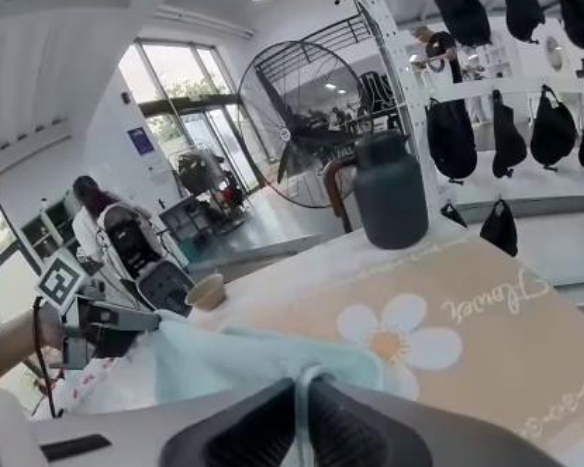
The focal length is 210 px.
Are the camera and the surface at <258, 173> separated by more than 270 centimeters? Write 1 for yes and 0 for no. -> 1
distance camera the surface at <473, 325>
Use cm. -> It's about 19.5 centimeters away.
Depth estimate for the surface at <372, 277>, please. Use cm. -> Depth: 36.3 centimeters.
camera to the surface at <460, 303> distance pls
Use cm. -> It's 23.2 centimeters away.
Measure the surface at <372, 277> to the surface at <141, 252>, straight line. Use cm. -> About 146.4 centimeters apart.
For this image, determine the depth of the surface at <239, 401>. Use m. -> Somewhere near 0.072 meters.
